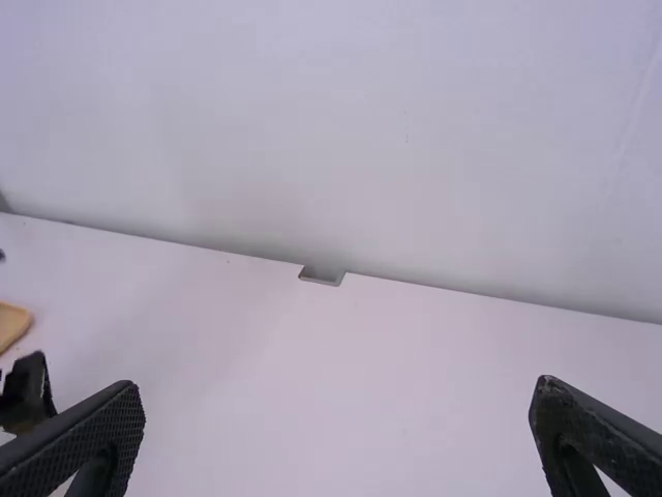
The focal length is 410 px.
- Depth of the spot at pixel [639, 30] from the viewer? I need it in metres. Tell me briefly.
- The spot at pixel [639, 30] is at a depth of 0.333 metres.
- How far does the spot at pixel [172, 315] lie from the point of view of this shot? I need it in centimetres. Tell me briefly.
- Looking through the camera, the spot at pixel [172, 315] is about 55.8 centimetres away.
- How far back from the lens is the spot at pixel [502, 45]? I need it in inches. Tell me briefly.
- The range from the camera to the spot at pixel [502, 45] is 14.7 inches.
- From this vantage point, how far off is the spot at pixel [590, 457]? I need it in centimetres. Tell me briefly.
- Relative to the camera, the spot at pixel [590, 457] sits at a depth of 7.4 centimetres.
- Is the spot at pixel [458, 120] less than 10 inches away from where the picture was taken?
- No
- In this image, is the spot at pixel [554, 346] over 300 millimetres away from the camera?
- Yes
